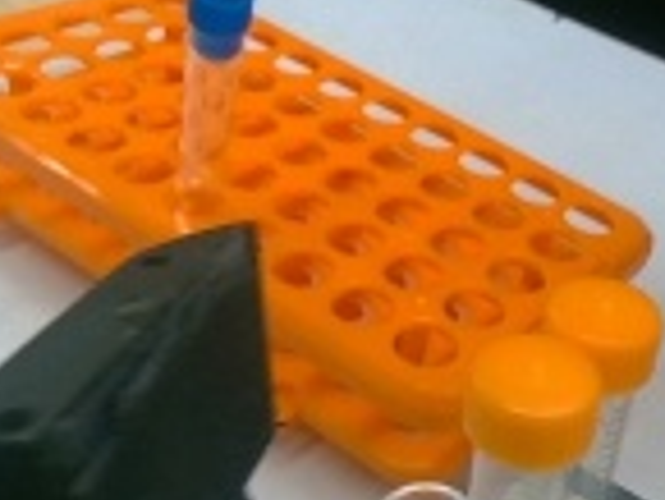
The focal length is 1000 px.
distance from camera to the spot at pixel column 291, row 396? Measure in cm. Format: JSON
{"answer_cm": 29.8}
quick q: the spot at pixel column 515, row 194 under 70 centimetres from the cam? Format: JSON
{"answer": true}
does the spot at pixel column 616, row 94 sit closer to the lens than the spot at pixel column 392, row 456 does
Format: JSON
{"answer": false}
Depth estimate for the spot at pixel column 566, row 483, please. Measure in cm. Format: JSON
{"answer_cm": 15.8}
How far away does the spot at pixel column 538, row 337 sit from the point where this was shot? Measure in cm. Format: JSON
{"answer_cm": 15.9}
Where along the depth axis is the spot at pixel column 43, row 364, counting from the camera? Measure in cm. Format: JSON
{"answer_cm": 7.8}
What is the true 3D distance from the spot at pixel column 43, row 364 to the spot at pixel column 291, row 396? Measure in cm. Format: JSON
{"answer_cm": 22.4}
What's the as-the-crow-flies distance from the spot at pixel column 566, row 483 to the spot at pixel column 538, row 337? Measure in cm. Format: JSON
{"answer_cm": 2.4}
